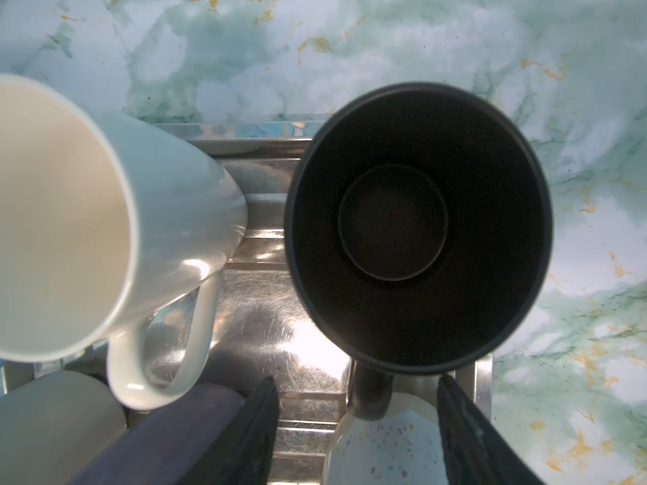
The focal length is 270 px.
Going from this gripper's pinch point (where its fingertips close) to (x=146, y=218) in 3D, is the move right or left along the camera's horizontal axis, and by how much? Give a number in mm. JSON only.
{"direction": "left", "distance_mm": 63}

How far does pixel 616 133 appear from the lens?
14.9 centimetres

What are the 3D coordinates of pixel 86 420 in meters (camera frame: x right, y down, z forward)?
(-0.153, 0.108, 0.196)

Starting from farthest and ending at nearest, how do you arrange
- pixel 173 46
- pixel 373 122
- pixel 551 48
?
pixel 173 46 → pixel 551 48 → pixel 373 122

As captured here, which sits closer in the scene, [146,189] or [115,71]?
[146,189]

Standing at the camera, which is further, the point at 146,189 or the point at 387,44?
the point at 387,44

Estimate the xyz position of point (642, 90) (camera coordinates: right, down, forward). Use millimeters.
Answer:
(195, -87, 144)

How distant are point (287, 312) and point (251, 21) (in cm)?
18.1

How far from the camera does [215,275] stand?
0.16 metres

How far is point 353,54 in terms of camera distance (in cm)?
17.1

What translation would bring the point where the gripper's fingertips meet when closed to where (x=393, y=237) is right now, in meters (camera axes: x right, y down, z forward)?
(0.035, -0.052, 0.074)

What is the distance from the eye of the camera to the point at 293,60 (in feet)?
0.58

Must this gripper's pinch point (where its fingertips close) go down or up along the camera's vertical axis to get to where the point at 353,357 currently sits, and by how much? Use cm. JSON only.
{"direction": "up", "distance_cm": 1.7}

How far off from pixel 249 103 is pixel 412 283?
0.500ft

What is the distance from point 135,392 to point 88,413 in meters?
0.14

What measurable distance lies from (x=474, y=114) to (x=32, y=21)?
0.967 feet

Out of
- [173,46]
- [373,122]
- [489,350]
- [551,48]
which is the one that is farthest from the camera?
[173,46]

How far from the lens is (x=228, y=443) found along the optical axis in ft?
0.23

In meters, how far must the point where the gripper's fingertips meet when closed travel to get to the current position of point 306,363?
0.10

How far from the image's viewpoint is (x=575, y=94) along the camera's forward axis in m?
0.15

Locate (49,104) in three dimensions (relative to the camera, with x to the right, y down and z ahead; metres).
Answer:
(-0.094, -0.045, 0.103)

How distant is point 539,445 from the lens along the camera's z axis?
17.3 centimetres

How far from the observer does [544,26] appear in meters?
0.15

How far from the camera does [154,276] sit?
0.10 metres

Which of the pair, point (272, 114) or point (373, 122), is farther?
point (272, 114)

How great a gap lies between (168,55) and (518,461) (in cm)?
25.7

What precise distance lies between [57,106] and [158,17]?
0.425 feet
